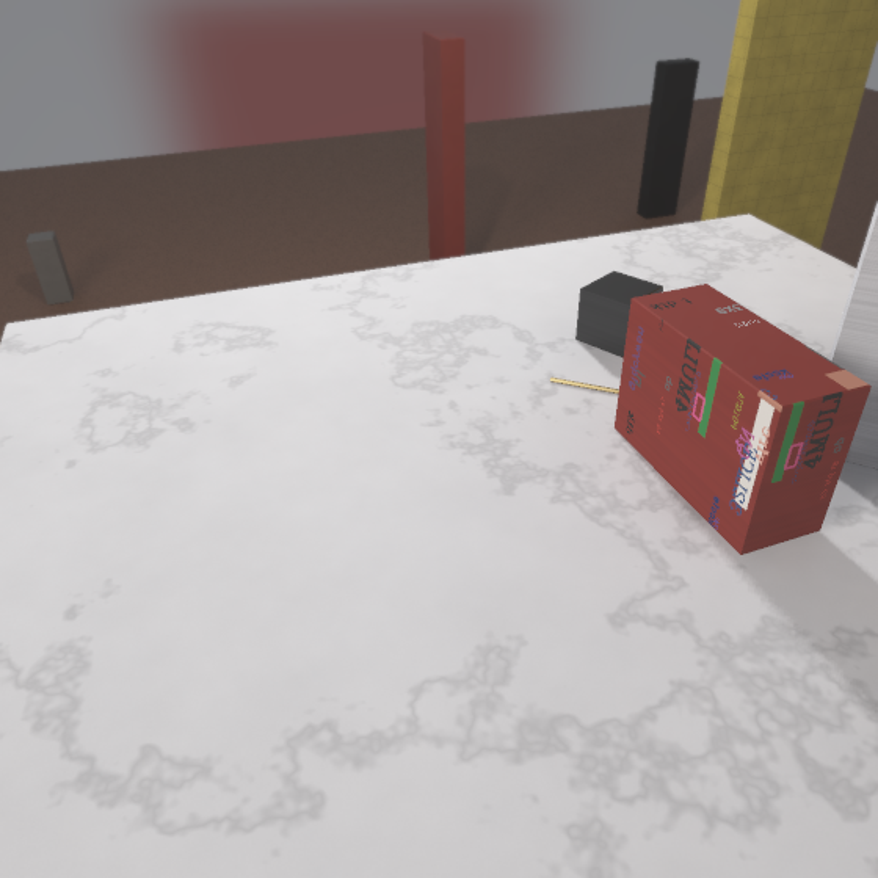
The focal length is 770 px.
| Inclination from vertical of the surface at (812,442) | 0° |
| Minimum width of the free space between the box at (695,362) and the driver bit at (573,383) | 32 mm |
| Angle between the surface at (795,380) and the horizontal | 0° |
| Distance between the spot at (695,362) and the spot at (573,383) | 132 mm |
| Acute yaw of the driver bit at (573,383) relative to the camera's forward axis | 67° |
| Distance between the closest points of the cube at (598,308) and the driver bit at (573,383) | 43 mm |
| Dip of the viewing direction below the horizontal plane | 35° |
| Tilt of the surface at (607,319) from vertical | 0° |
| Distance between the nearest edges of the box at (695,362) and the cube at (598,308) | 70 mm |
